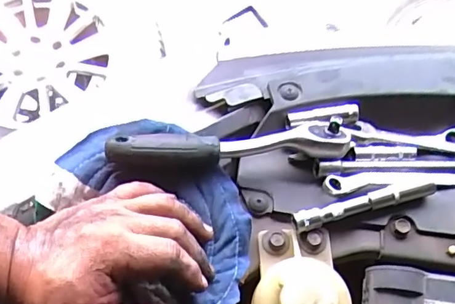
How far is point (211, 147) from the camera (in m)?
0.376
